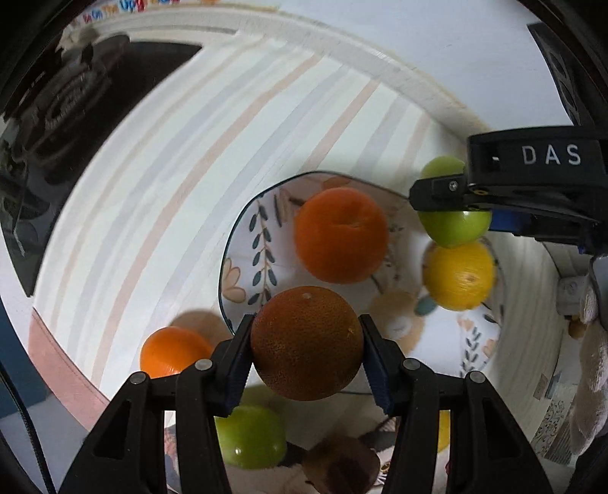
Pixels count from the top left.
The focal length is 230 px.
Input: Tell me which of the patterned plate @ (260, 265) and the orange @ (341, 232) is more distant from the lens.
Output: The patterned plate.
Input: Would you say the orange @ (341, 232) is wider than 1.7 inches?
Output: Yes.
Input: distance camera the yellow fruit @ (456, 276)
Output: 14.6 centimeters.
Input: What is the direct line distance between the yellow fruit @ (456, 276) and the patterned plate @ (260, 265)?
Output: 14.6 centimeters.
